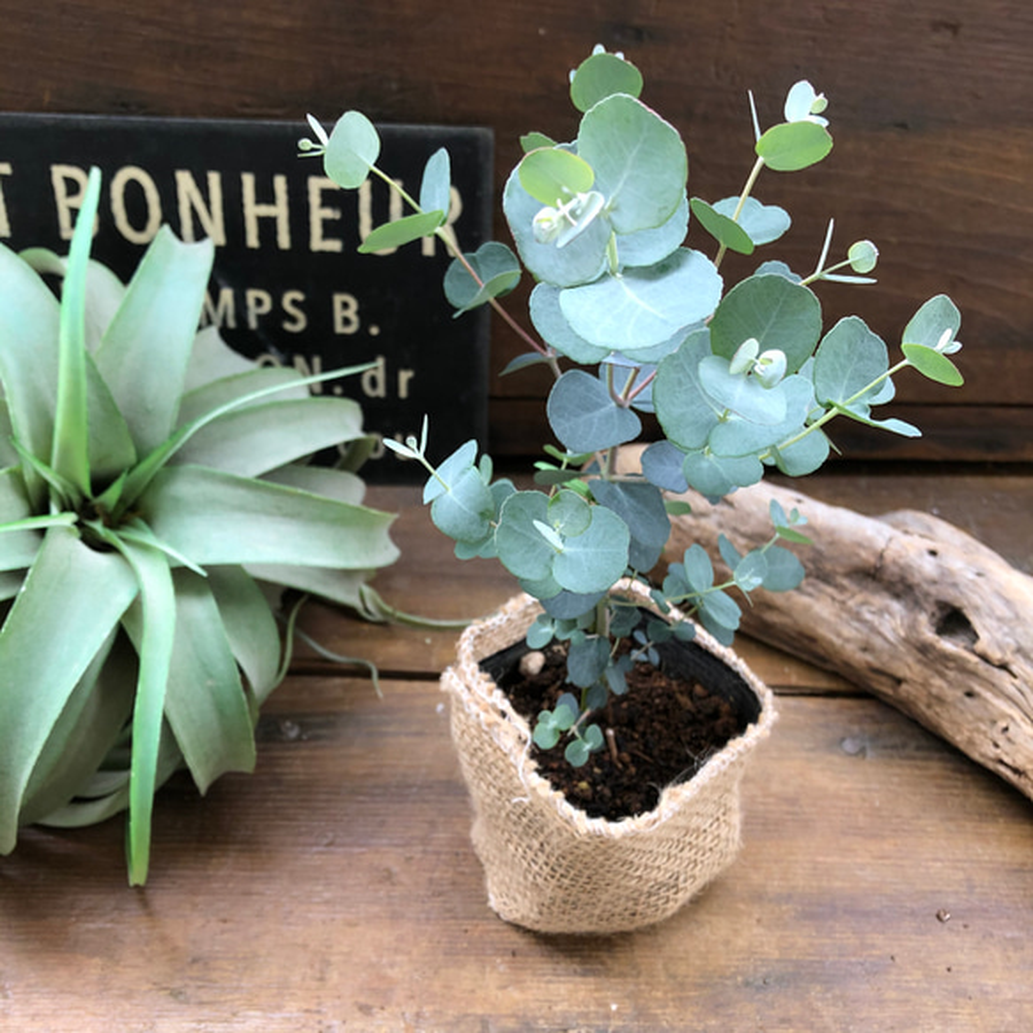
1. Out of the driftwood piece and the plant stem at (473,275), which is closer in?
the plant stem
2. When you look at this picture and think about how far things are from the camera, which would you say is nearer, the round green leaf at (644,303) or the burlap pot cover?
the round green leaf
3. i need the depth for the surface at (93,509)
about 54.4 cm
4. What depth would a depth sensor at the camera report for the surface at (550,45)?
about 61.3 cm
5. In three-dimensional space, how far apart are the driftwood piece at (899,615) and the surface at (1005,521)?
about 16.4 cm
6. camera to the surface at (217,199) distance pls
about 63.8 cm
